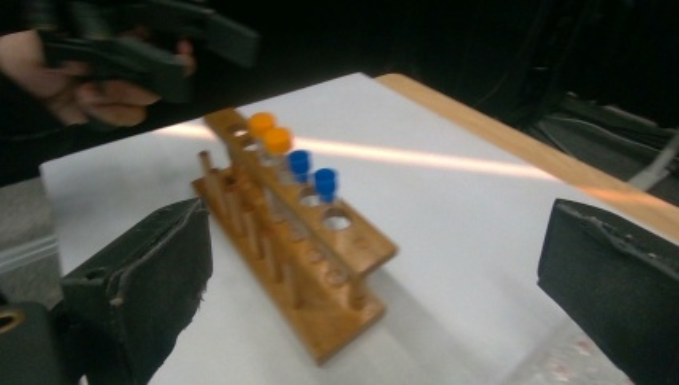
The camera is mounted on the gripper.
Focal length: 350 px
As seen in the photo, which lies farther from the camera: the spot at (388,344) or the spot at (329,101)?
the spot at (329,101)
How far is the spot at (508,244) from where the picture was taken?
34.4 cm
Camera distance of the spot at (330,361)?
25.5 cm
